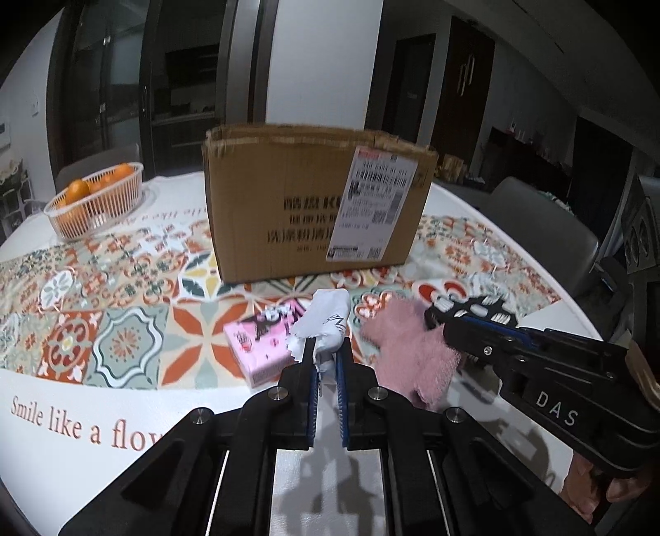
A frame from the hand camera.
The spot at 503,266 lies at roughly 36.8 centimetres from the camera.
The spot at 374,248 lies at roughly 28.6 centimetres from the camera.
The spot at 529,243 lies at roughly 45.6 centimetres from the camera.
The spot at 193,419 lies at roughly 6.1 centimetres from the camera.
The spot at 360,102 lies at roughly 119.5 centimetres from the camera.
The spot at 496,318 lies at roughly 17.6 centimetres from the camera.
